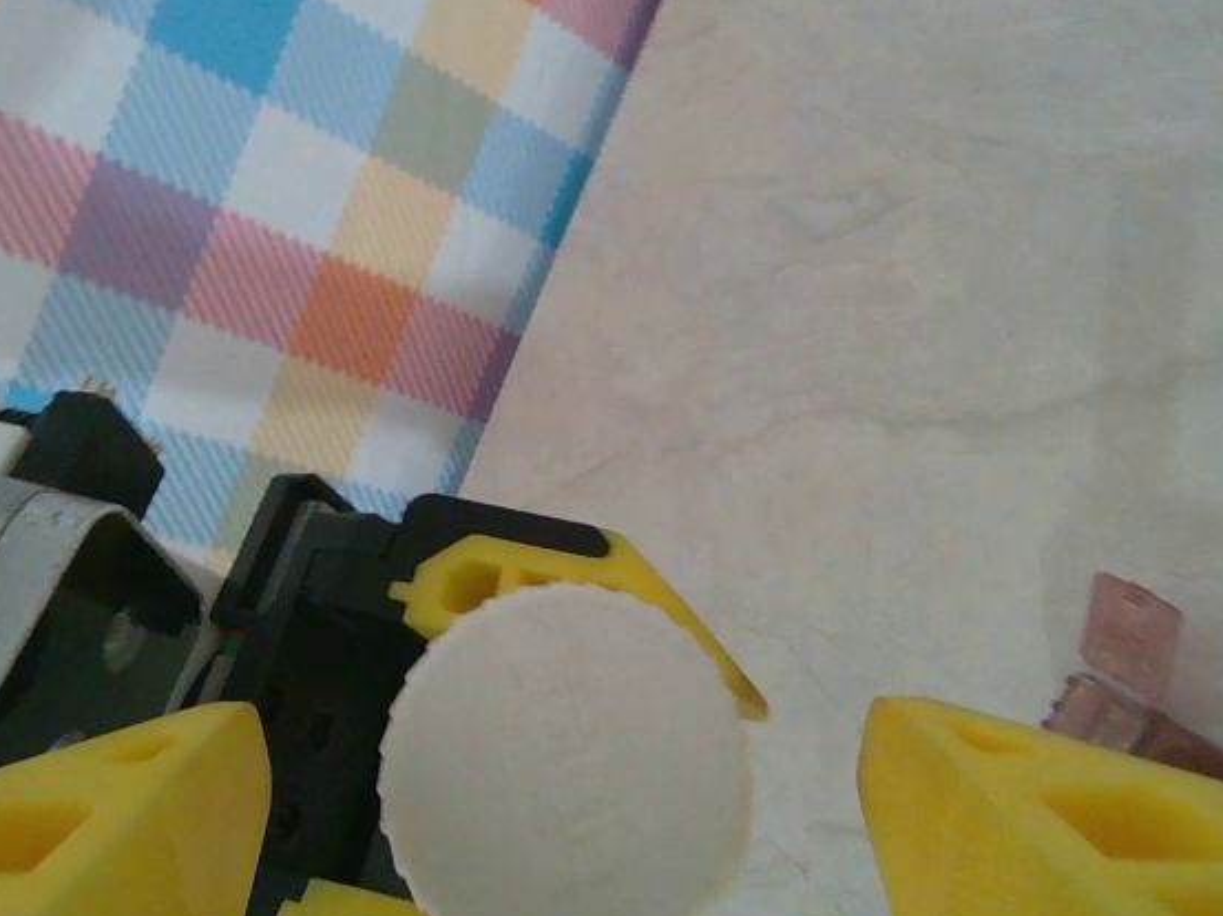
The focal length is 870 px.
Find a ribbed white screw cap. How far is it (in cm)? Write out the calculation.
Position in the image: (567, 760)
Opposite edges: (381, 765), (750, 765)
Size in the image = 750 - 381 = 369 px
Physical size ≈ 3.9 cm
Depth = focal length · physical size / size in the image = 870 · 3.9 / 369 = 9.2 cm
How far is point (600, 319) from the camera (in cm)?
64.6
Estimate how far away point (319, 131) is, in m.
0.676
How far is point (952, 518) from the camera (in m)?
0.377
